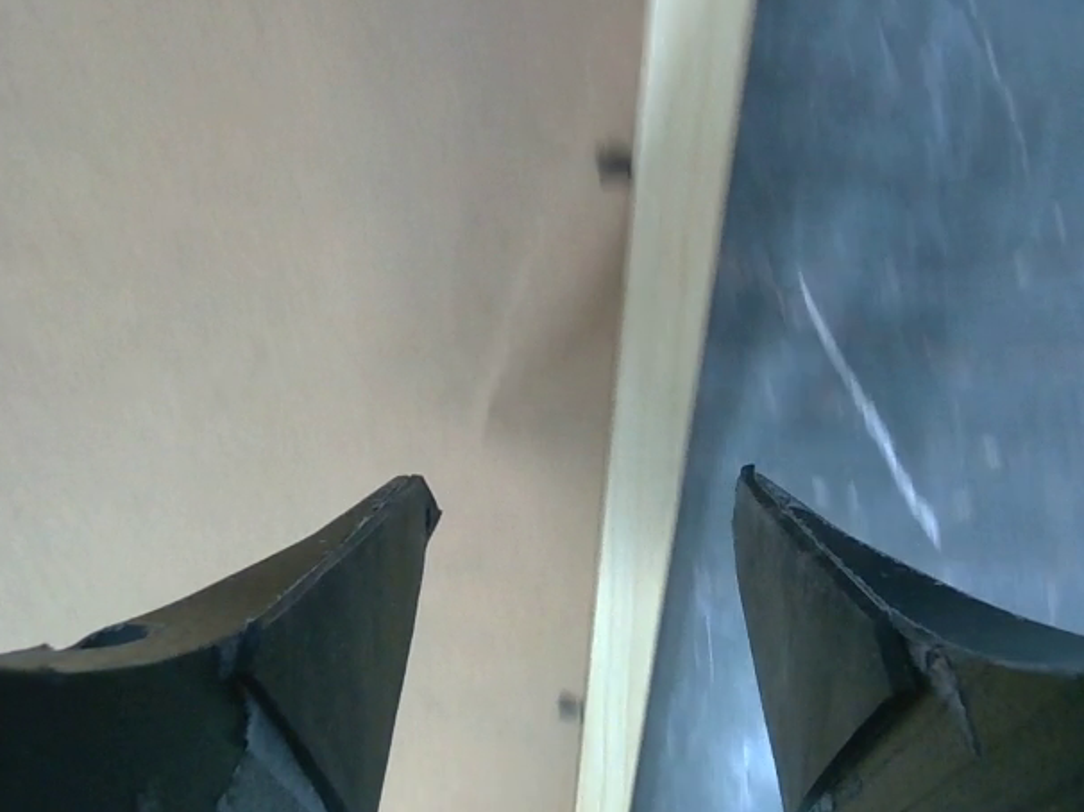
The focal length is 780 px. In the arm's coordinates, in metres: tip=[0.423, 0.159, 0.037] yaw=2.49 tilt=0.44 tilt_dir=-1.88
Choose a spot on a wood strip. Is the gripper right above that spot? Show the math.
Wood strip: pixel (650, 473)
Spot straight below the gripper: (596, 430)
Offset right in the picture ≈ 0.012 m
Offset up in the picture ≈ -0.010 m
Picture right, in the arm's axes = (cos(yaw), sin(yaw)) = (cos(2.49), sin(2.49)) = (-0.795, 0.606)
Picture up, in the arm's axes = (-sin(yaw), cos(yaw)) = (-0.606, -0.795)
Move = offset right × picture right + offset up × picture up = 0.012 × (-0.795, 0.606) + (-0.010) × (-0.606, -0.795) = (-0.003, 0.015) m
Target = tip + move = (0.423, 0.159) + (-0.003, 0.015) = (0.420, 0.174) m
Length of the move = √((-0.003)² + 0.015²) = 0.015 m
Lined up (within 0.02 m)? 0.015 < 0.02, so yes
